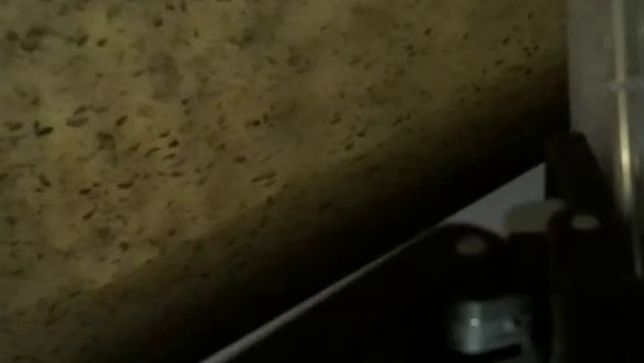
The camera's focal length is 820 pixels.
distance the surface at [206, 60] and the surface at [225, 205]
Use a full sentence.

The distance separating the surface at [206, 60] and the surface at [225, 205] is roughly 0.057 m.

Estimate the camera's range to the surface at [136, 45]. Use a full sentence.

The camera's distance to the surface at [136, 45] comes out to 0.202 m.

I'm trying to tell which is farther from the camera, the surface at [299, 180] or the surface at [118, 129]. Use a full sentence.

Between the surface at [299, 180] and the surface at [118, 129], the more distant from the lens is the surface at [299, 180].

